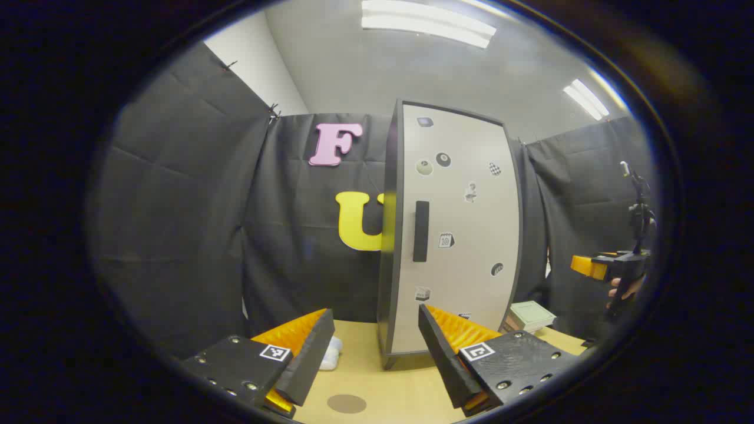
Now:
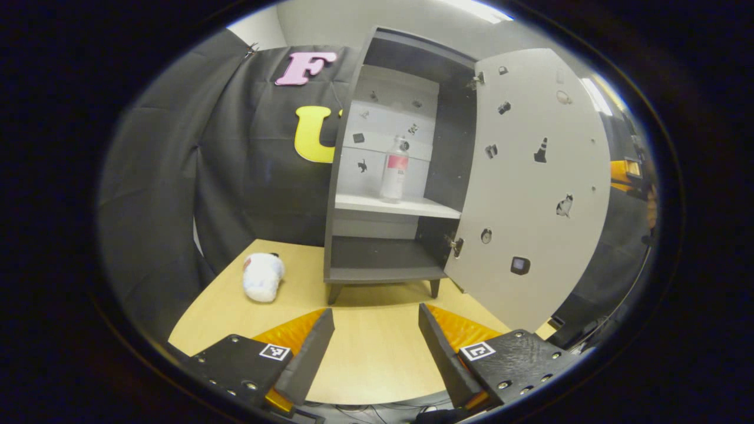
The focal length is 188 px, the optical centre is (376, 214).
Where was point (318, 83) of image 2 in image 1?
[352, 164]
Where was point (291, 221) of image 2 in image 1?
[341, 302]
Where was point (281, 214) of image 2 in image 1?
[332, 296]
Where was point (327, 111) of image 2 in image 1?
[366, 196]
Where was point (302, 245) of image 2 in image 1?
[354, 321]
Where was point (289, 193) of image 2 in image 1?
[338, 277]
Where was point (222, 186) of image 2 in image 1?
[270, 268]
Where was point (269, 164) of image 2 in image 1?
[316, 250]
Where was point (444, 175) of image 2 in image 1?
hidden
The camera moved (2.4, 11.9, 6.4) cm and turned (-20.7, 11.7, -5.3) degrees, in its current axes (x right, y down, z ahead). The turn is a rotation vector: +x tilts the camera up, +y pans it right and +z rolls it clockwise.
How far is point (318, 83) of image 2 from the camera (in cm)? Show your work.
Match in image 1: (352, 164)
Lens distortion: too large to triangulate
Depth by eye ≈ 69.2 cm
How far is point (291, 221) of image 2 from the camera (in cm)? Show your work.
Match in image 1: (341, 302)
Lens distortion: too large to triangulate
Depth by eye ≈ 83.2 cm
